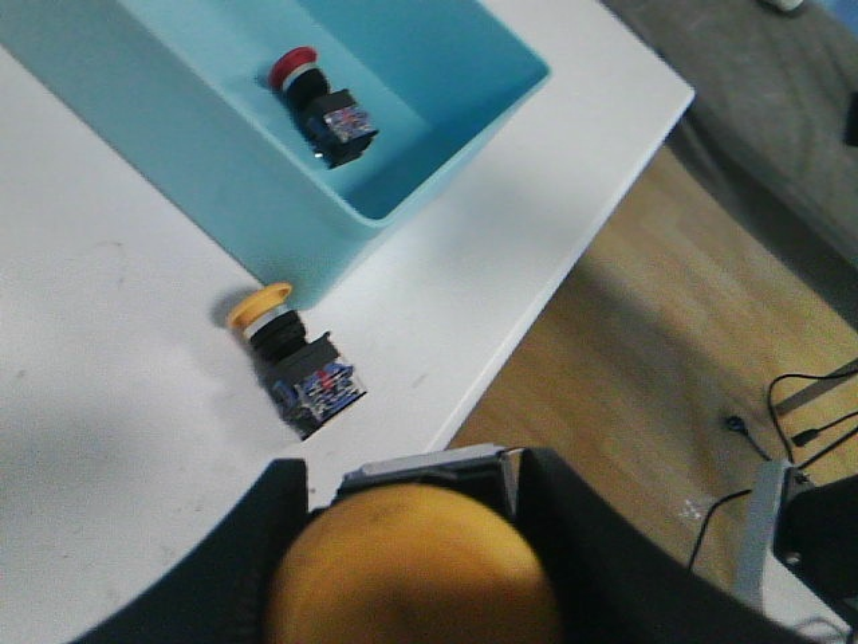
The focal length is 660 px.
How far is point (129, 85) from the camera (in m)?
0.343
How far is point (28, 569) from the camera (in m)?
0.269
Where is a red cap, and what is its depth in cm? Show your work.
Position in the image: (304, 54)
Endpoints: (268, 82), (312, 47)
Apparent size = sqrt((312 - 268)^2 + (82 - 47)^2) = 56 px
Real size ≈ 4.0 cm
Depth = focal length * real size / apparent size = 660 * 4.0 / 56 = 47.1 cm
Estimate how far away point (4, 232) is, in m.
0.336
